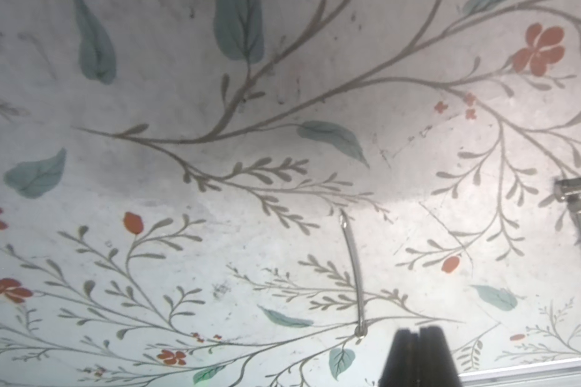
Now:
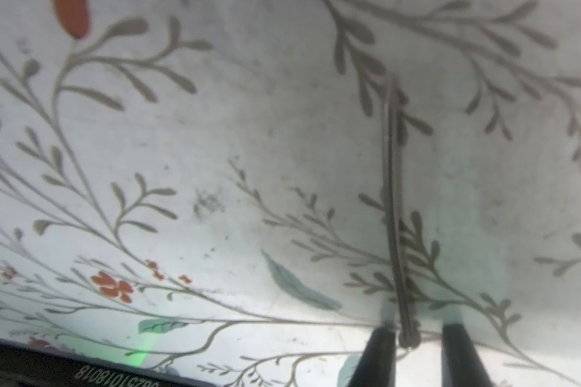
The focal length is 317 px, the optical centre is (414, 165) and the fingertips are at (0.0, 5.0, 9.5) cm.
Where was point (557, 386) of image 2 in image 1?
[450, 327]
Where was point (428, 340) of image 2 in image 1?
[368, 325]
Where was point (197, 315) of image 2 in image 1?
[230, 357]
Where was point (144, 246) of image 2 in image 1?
[188, 325]
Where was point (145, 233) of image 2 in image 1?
[188, 317]
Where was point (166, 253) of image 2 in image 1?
[202, 325]
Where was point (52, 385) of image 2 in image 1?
out of view
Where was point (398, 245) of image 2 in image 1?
[328, 279]
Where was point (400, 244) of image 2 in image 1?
[329, 279]
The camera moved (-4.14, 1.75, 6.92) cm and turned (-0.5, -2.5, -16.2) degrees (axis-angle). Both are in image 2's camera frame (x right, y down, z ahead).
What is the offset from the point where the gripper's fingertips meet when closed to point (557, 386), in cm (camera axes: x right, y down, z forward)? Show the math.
Match in image 1: (450, 327)
Lens distortion: small
With the camera's turn undone = (450, 327) rotated by (0.5, 2.5, 16.2) degrees = (417, 330)
Parallax in x = 417 - 557 = -140 px
Pixels from centre = 417 - 414 = 3 px
Depth = (focal length · move right - pixels from centre · move ahead) / parallax = (317 · (-4.14) - 3 · 6.92) / (-140) = (-1312.38 - 20.76) / (-140) = -1333.14 / (-140) = 9.5 cm
Right of the camera ≈ 4.3 cm
Down from the camera ≈ 6.2 cm
From the fingertips = (right, down, depth) - fingertips = (4.3, 6.2, 9.5) - (0.0, 5.0, 9.5) = (4.3, 1.2, 0.0) cm
Is that point where the fingertips would close? maybe
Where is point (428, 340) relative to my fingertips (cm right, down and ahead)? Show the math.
Match in image 1: (368, 325)
Lens distortion: small
With the camera's turn undone = (368, 325) rotated by (0.5, 2.5, 16.2) degrees = (340, 303)
Parallax in x = 340 - 428 = -88 px
Pixels from centre = 340 - 414 = -74 px
Depth = (focal length · move right - pixels from centre · move ahead) / parallax = (317 · (-4.14) - (-74) · 6.92) / (-88) = (-1312.38 - (-512.08)) / (-88) = -800.3 / (-88) = 9.1 cm
Right of the camera ≈ 0.4 cm
Down from the camera ≈ 4.7 cm
From the fingertips = (right, down, depth) - fingertips = (0.4, 4.7, 9.1) - (0.0, 5.0, 9.5) = (0.4, -0.3, -0.4) cm
Is that point where the fingertips would close? yes
